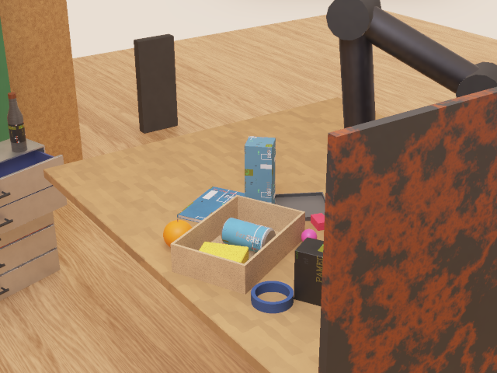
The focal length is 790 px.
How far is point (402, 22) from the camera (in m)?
1.67
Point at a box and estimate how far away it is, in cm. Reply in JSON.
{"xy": [308, 271], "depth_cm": 169.7}
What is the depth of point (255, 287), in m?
1.75
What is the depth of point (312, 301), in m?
1.72
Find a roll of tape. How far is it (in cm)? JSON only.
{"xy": [272, 305], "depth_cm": 168.6}
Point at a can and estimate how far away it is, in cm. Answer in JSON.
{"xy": [246, 234], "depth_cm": 190.1}
